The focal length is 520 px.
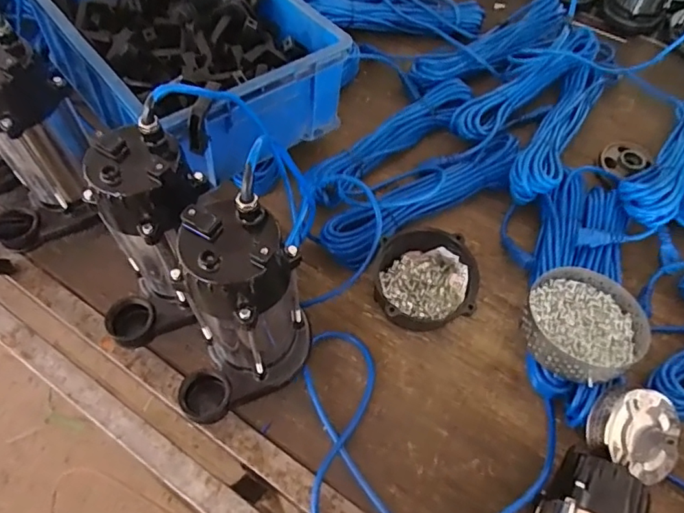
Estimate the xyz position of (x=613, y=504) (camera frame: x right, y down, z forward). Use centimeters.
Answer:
(26.5, 24.2, 50.3)

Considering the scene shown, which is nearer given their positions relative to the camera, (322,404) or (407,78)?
(322,404)

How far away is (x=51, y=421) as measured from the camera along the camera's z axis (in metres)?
1.376

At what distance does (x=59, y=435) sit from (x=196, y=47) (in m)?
1.137

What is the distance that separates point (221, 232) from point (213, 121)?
0.236 metres

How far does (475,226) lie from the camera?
0.778 meters

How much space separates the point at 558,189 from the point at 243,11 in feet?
1.708

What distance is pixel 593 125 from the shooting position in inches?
35.77

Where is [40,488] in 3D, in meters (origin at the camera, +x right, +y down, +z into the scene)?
(-0.765, 0.588, 1.313)

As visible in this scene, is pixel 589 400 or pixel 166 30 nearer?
pixel 589 400

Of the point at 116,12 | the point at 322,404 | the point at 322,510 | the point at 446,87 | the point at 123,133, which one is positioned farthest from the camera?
the point at 446,87

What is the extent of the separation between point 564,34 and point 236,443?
0.853m

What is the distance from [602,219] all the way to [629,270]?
96mm

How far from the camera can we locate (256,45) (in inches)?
29.23

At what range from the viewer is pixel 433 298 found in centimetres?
68.0

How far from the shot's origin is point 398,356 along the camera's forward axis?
2.159 ft

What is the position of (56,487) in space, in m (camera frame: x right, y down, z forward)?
(-0.703, 0.570, 1.276)

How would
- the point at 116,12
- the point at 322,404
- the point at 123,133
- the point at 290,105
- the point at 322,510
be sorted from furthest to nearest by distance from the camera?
the point at 116,12 > the point at 290,105 > the point at 322,404 > the point at 322,510 > the point at 123,133

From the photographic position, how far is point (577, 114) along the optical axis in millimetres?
844

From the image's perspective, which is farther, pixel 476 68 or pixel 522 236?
pixel 476 68

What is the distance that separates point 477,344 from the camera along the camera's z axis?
2.191 feet

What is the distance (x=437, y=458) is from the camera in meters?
0.596

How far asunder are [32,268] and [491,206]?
0.663 metres
